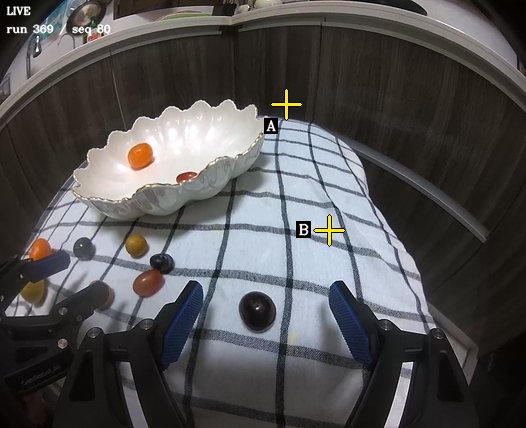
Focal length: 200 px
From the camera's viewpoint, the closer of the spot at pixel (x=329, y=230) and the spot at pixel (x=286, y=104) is the spot at pixel (x=329, y=230).
